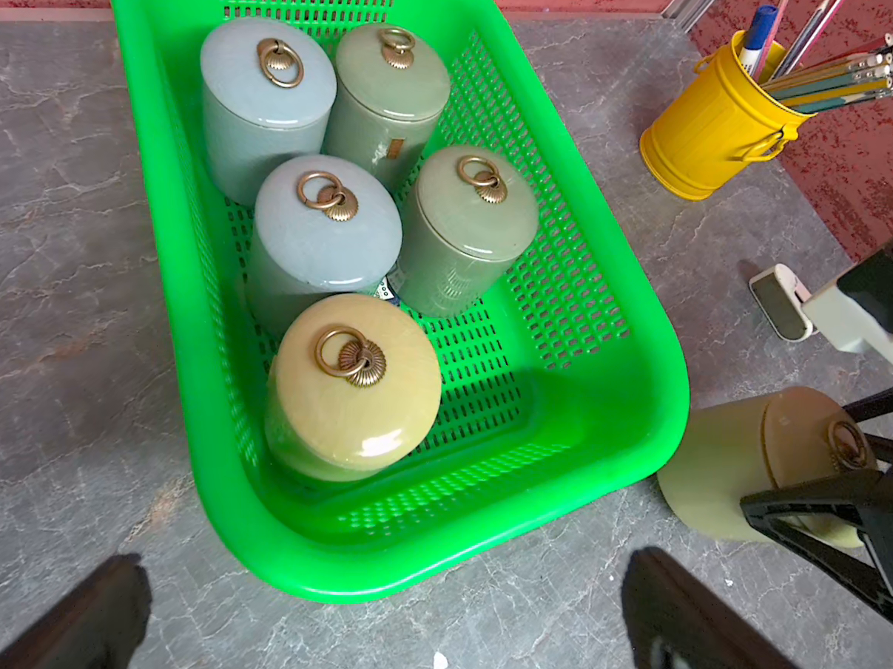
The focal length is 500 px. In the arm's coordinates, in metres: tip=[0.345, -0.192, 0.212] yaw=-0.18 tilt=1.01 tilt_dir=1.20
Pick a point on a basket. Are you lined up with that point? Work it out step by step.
Basket: at (358, 578)
Spot straight below the gripper: (301, 584)
Error right in the picture ≈ 0.022 m
Error up in the picture ≈ 0.003 m
Picture right, in the arm's axes = (cos(yaw), sin(yaw)) = (cos(-0.18), sin(-0.18)) = (0.984, -0.179)
Picture up, in the arm's axes = (-sin(yaw), cos(yaw)) = (0.179, 0.984)
Move = error right · picture right + error up · picture up = 0.022 · (0.984, -0.179) + 0.003 · (0.179, 0.984) = (0.022, -0.001) m
New position = tip + move = (0.345, -0.192) + (0.022, -0.001) = (0.367, -0.193) m
Length of the move = √(0.022² + (-0.001)²) = 0.022 m
Lined up (within 0.02 m)? 0.022 ≥ 0.02, so no
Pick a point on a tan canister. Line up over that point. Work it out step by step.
Tan canister: at (352, 390)
Spot straight below the gripper: (301, 584)
Error right in the picture ≈ 0.017 m
Error up in the picture ≈ 0.070 m
Picture right, in the arm's axes = (cos(yaw), sin(yaw)) = (cos(-0.18), sin(-0.18)) = (0.984, -0.179)
Picture up, in the arm's axes = (-sin(yaw), cos(yaw)) = (0.179, 0.984)
Move = error right · picture right + error up · picture up = 0.017 · (0.984, -0.179) + 0.070 · (0.179, 0.984) = (0.029, 0.066) m
New position = tip + move = (0.345, -0.192) + (0.029, 0.066) = (0.374, -0.126) m
Length of the move = √(0.029² + 0.066²) = 0.072 m
Lined up already (within 0.02 m)? 0.072 ≥ 0.02, so no
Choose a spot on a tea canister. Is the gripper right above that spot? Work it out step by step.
Tea canister: at (757, 460)
Spot straight below the gripper: (301, 584)
Error right in the picture ≈ 0.250 m
Error up in the picture ≈ 0.059 m
Picture right, in the arm's axes = (cos(yaw), sin(yaw)) = (cos(-0.18), sin(-0.18)) = (0.984, -0.179)
Picture up, in the arm's axes = (-sin(yaw), cos(yaw)) = (0.179, 0.984)
Move = error right · picture right + error up · picture up = 0.250 · (0.984, -0.179) + 0.059 · (0.179, 0.984) = (0.257, 0.013) m
New position = tip + move = (0.345, -0.192) + (0.257, 0.013) = (0.602, -0.179) m
Length of the move = √(0.257² + 0.013²) = 0.257 m
Lined up (within 0.02 m)? 0.257 ≥ 0.02, so no
